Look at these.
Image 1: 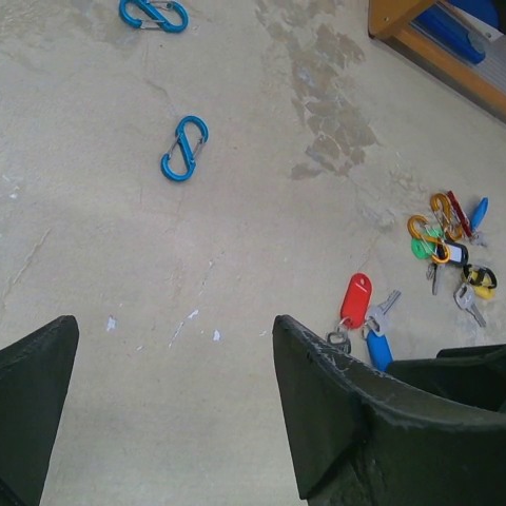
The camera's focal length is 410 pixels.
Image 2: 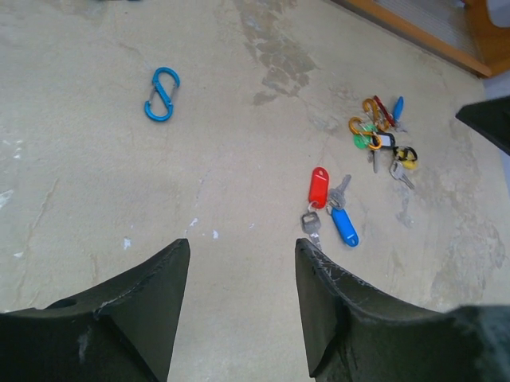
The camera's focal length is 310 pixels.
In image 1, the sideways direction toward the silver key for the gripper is right.
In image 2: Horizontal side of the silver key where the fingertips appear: left
